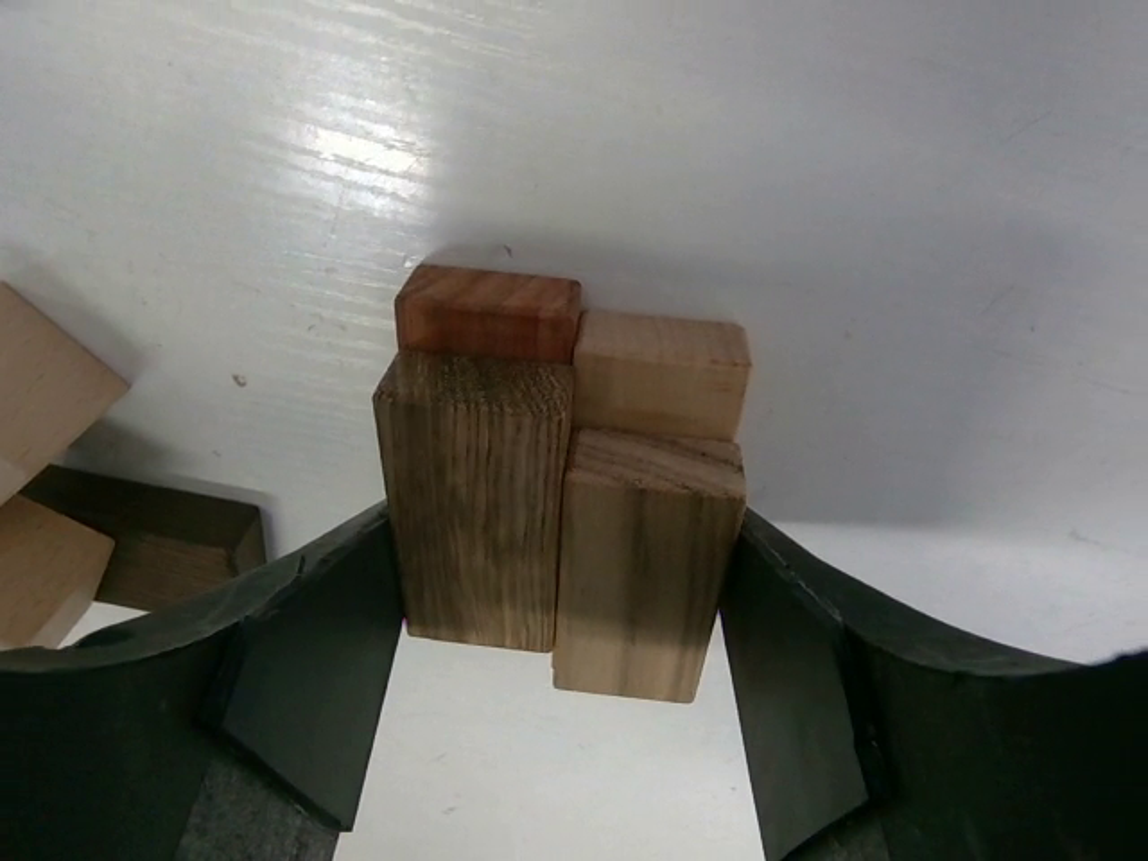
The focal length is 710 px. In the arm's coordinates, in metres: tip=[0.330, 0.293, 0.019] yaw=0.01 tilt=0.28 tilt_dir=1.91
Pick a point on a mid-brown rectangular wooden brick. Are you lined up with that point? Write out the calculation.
Mid-brown rectangular wooden brick: pixel (472, 429)
Going straight down, the gripper lands at: (562, 514)
Offset right in the picture ≈ -0.011 m
Offset up in the picture ≈ 0.036 m
Picture right, in the arm's axes = (cos(yaw), sin(yaw)) = (cos(0.01), sin(0.01)) = (1.000, 0.010)
Picture up, in the arm's axes = (-sin(yaw), cos(yaw)) = (-0.010, 1.000)
Move = offset right × picture right + offset up × picture up = -0.011 × (1.000, 0.010) + 0.036 × (-0.010, 1.000) = (-0.011, 0.036) m
Target = tip + move = (0.330, 0.293) + (-0.011, 0.036) = (0.319, 0.329) m
Length of the move = √((-0.011)² + 0.036²) = 0.038 m
Lined up (within 0.02 m)? 0.038 ≥ 0.02, so no
